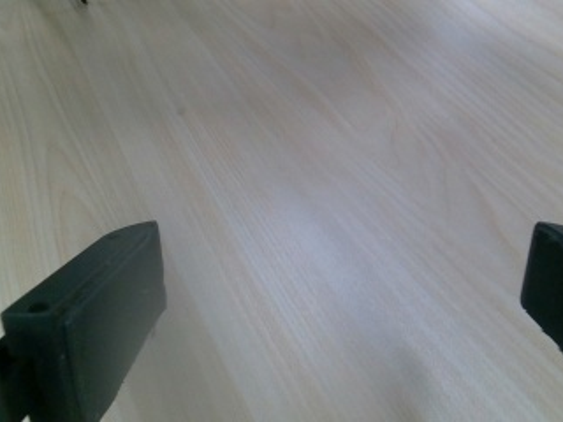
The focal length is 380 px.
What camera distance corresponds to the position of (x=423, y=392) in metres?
0.152

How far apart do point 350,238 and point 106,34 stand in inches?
9.54

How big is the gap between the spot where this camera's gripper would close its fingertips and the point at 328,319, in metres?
0.074

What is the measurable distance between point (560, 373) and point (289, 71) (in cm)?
21.8

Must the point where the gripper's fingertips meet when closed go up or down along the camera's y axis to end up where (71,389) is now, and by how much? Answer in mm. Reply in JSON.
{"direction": "down", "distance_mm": 22}

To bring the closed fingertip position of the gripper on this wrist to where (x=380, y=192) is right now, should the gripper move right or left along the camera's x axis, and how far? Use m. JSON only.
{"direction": "right", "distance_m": 0.036}

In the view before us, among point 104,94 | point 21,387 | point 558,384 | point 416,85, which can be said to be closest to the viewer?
point 21,387

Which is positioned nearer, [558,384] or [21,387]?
[21,387]

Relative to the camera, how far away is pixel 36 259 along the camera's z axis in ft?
0.674

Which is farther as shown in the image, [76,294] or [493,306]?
[493,306]

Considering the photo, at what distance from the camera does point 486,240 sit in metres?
0.179

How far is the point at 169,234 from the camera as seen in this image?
7.97 inches

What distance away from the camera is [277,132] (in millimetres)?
227

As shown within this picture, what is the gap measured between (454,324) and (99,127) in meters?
0.231

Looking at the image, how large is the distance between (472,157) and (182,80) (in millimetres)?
188

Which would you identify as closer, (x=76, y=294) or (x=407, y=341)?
(x=76, y=294)

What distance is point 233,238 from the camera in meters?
0.197

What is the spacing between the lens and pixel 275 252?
19.0 cm

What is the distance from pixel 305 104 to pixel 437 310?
0.141 m

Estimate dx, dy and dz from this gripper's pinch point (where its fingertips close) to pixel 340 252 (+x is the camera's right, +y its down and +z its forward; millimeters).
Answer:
(13, 14, 74)

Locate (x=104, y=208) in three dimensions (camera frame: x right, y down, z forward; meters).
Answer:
(-0.096, -0.001, 0.216)

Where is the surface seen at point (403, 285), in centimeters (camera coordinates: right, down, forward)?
(5.7, 3.5, 17.4)

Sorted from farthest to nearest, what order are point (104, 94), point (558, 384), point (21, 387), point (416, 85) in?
point (104, 94)
point (416, 85)
point (558, 384)
point (21, 387)

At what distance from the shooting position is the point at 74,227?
21.2 cm

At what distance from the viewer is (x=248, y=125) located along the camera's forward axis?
0.232 m

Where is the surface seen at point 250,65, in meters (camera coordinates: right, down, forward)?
(-0.020, -0.097, 0.258)

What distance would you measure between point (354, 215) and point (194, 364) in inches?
4.04
